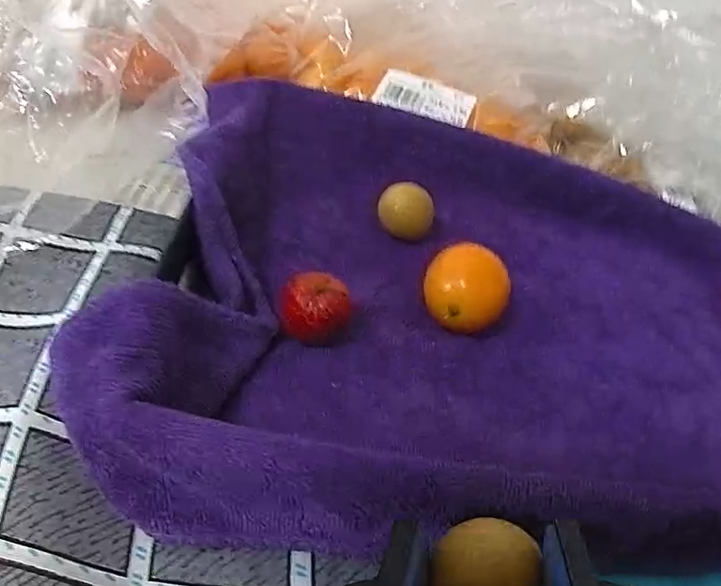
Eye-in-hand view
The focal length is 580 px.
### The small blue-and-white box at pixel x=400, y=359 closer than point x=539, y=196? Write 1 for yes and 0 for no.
I can't find the small blue-and-white box in this picture.

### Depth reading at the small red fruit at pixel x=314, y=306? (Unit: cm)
18.2 cm

